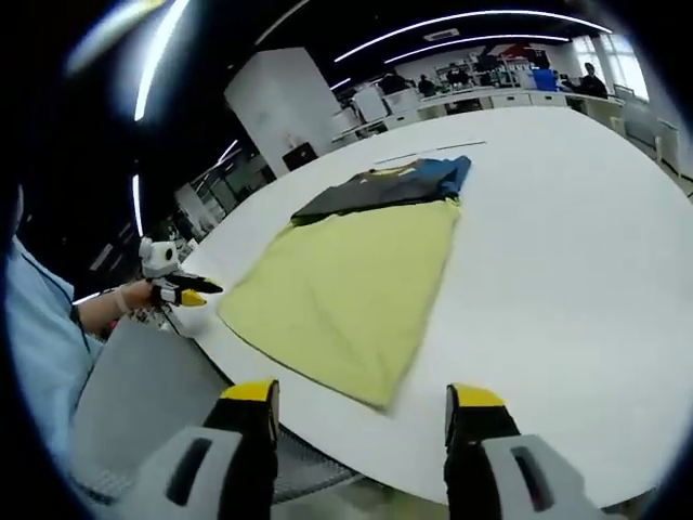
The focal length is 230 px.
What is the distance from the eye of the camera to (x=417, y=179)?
13.08 inches

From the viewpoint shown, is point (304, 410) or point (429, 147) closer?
point (304, 410)

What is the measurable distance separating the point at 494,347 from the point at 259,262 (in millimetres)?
391

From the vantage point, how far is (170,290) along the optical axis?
1.012ft

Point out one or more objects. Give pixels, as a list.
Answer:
- table [563, 249]

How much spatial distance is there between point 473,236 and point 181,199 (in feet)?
20.512

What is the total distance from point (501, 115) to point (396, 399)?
913mm

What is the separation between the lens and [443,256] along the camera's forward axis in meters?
0.198

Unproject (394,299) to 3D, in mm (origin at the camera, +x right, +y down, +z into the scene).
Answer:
(31, 18, 186)

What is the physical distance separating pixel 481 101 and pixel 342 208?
4.667 meters

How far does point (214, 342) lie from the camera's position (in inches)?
10.86

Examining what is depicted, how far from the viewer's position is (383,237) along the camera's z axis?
0.260 metres

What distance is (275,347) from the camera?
0.213 metres

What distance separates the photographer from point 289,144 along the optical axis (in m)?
2.448

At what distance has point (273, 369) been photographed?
19.2 cm

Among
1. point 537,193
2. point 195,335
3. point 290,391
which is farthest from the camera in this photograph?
point 195,335

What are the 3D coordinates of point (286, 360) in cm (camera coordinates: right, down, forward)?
(-6.5, 7.6, 19.3)

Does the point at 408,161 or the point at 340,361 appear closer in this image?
the point at 340,361
